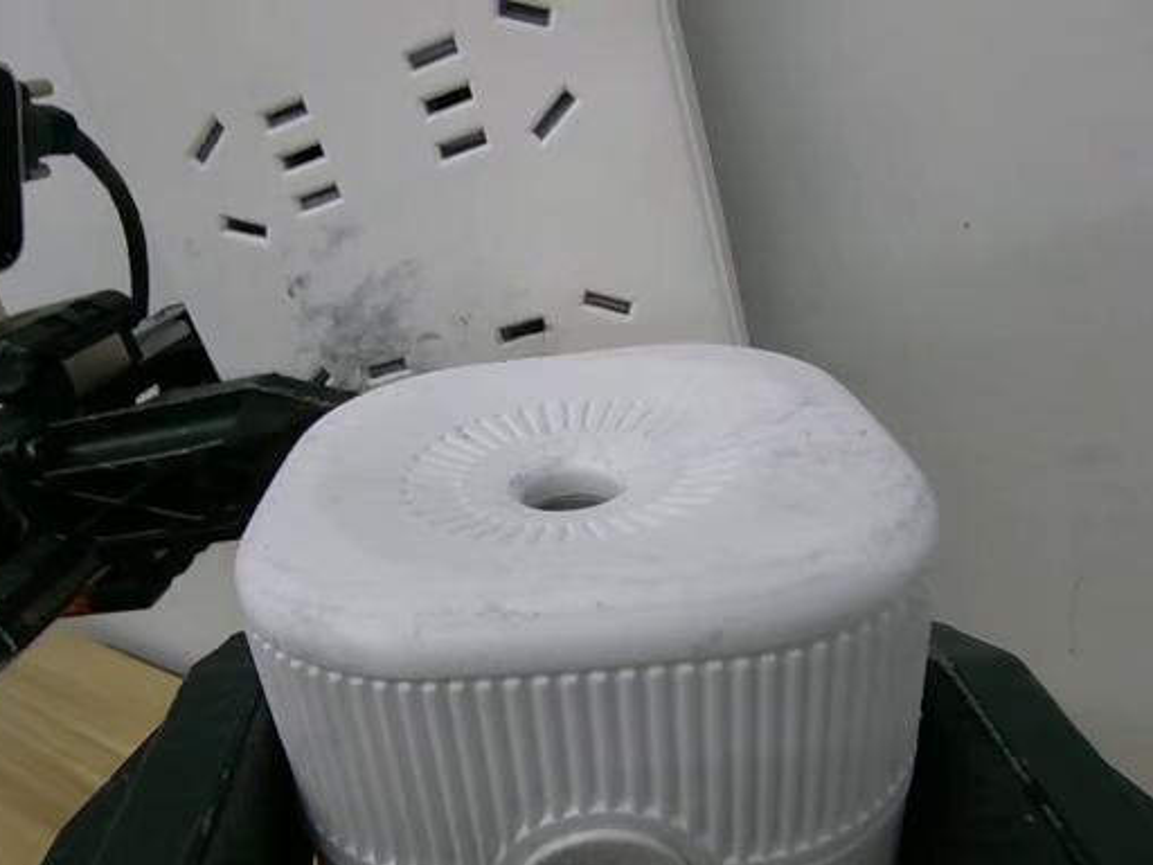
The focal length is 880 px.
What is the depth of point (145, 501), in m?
0.170
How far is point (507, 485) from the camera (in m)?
0.079
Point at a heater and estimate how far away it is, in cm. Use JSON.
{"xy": [586, 674], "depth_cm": 5.9}
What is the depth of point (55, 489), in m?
0.174
